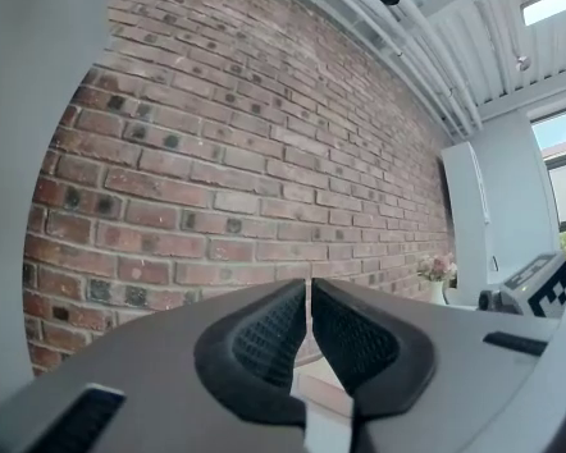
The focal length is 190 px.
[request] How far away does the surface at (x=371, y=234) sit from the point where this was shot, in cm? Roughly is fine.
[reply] 80 centimeters
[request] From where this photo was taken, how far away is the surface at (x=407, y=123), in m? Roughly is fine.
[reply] 1.22 meters
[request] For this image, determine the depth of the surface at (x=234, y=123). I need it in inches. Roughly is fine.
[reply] 20 inches
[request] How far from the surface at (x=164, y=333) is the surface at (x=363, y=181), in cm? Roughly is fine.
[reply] 87 centimeters
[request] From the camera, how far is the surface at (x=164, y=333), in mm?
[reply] 62 millimeters
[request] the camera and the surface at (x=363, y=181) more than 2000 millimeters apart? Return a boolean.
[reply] False
